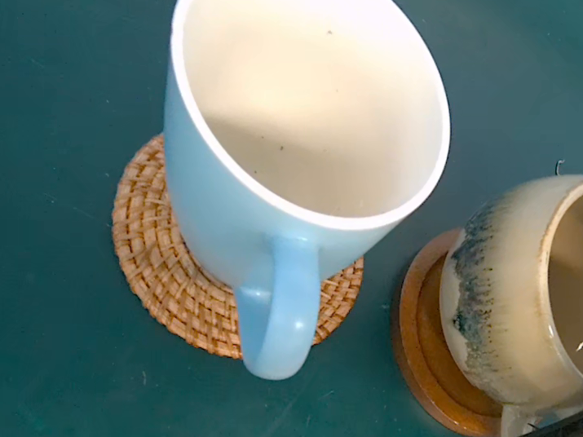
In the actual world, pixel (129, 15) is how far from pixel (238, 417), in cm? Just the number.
17.0

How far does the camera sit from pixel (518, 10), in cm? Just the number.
37.2

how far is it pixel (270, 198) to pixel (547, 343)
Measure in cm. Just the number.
10.6

